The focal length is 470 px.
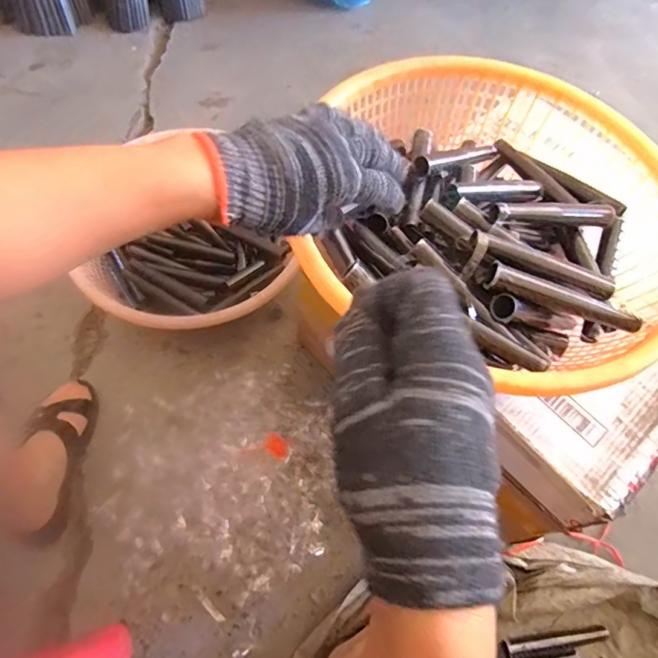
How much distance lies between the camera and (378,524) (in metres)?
0.168

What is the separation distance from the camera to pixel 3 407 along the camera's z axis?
0.732 meters

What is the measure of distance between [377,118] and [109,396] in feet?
1.914

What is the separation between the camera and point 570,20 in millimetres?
1331

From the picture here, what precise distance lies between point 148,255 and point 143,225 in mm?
580

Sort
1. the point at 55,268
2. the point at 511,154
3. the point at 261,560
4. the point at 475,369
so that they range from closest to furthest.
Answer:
the point at 475,369, the point at 55,268, the point at 511,154, the point at 261,560

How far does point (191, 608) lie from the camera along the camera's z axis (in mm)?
645

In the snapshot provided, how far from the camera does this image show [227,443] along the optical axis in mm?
656

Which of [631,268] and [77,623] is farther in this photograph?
[77,623]

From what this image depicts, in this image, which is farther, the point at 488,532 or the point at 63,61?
the point at 63,61

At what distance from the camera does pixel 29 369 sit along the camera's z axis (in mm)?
774

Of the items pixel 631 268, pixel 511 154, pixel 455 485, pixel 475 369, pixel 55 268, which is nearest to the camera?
pixel 455 485

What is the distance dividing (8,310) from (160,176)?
28.27 inches

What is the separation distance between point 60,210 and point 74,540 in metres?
0.606

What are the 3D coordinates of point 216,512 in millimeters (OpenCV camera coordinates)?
(-155, 255, 651)

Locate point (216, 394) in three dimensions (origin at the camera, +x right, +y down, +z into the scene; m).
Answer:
(-0.177, 0.103, 0.742)

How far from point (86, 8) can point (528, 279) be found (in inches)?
50.99

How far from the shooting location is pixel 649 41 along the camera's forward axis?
50.66 inches

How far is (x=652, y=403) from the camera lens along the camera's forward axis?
1.673 ft

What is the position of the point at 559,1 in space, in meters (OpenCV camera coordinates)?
(0.652, -0.925, 1.370)

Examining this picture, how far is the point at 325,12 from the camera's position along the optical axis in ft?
4.130

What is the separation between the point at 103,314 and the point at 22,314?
0.134 meters

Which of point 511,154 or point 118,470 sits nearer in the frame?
point 511,154
